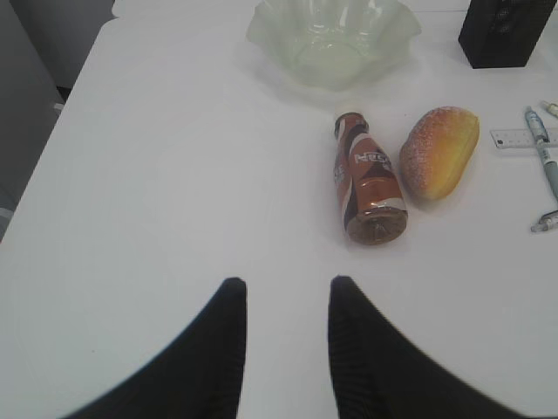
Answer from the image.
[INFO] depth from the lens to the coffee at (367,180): 0.387 m
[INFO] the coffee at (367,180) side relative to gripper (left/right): right
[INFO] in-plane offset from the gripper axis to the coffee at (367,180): 0.075 m right, then 0.051 m down
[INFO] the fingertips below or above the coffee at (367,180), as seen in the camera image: below
